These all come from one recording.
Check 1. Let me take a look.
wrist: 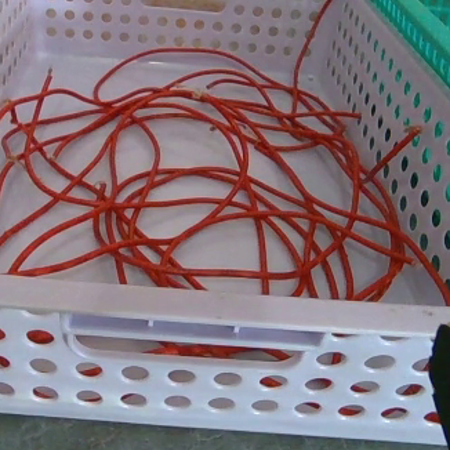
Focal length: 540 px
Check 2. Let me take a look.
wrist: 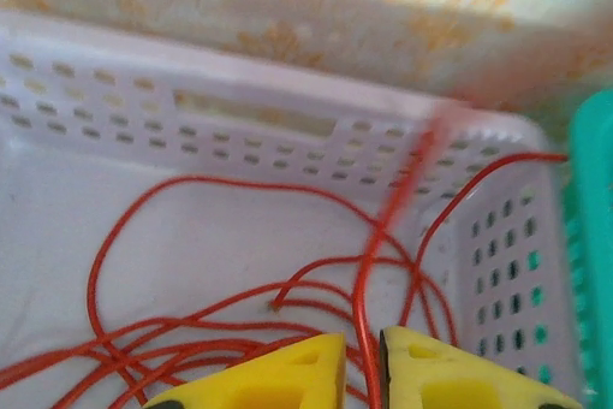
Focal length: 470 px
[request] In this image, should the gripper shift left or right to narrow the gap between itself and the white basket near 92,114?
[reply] left
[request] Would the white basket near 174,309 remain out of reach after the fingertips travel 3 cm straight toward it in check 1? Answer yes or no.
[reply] yes
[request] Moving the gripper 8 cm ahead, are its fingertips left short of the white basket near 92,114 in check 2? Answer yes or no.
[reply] yes
